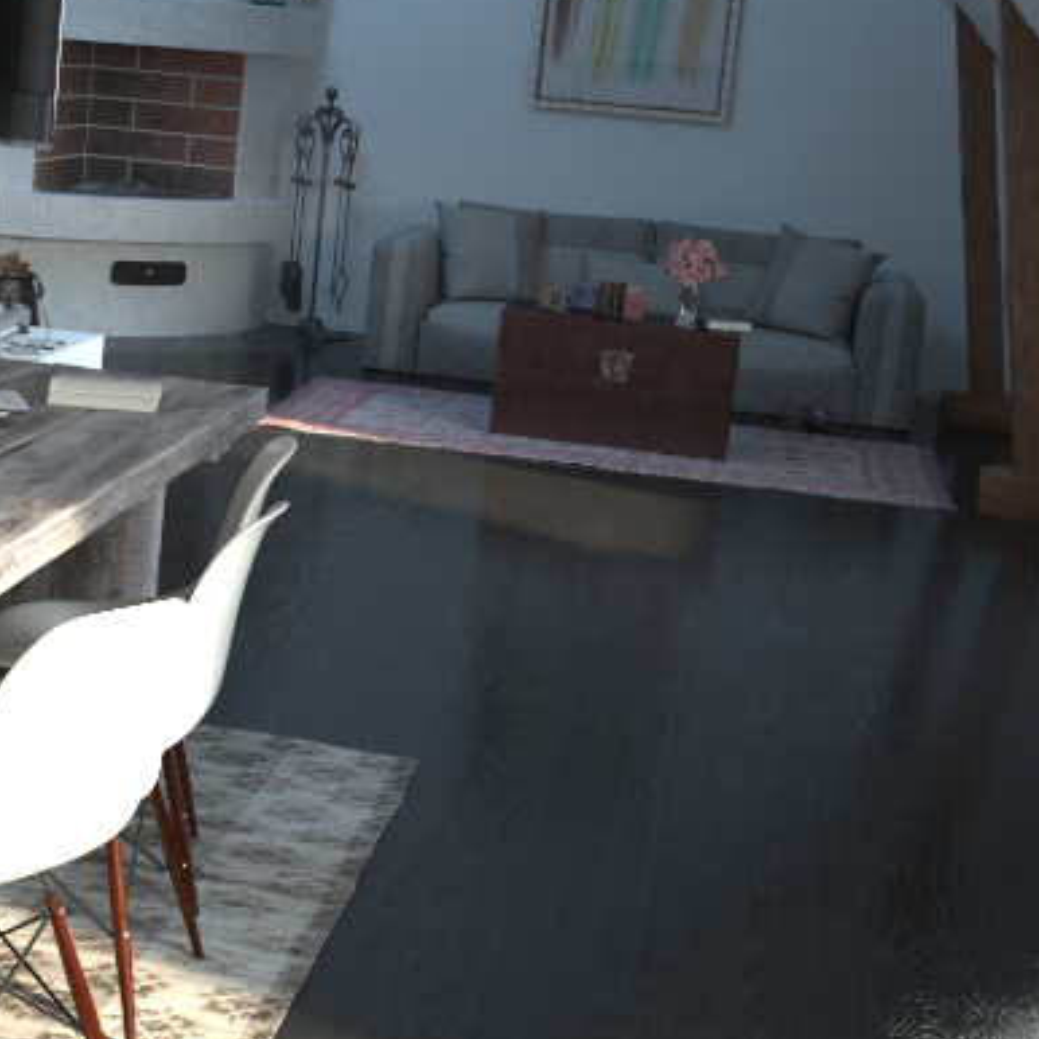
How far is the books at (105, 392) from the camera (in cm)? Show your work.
Edges: (48, 386), (162, 397)
Real size: about 21.7 cm
Apparent size = sqrt((162 - 48)^2 + (397 - 386)^2) = 115 px
Focal length: about 2390 px
Depth = focal length * real size / apparent size = 2390 * 21.7 / 115 = 451.0 cm
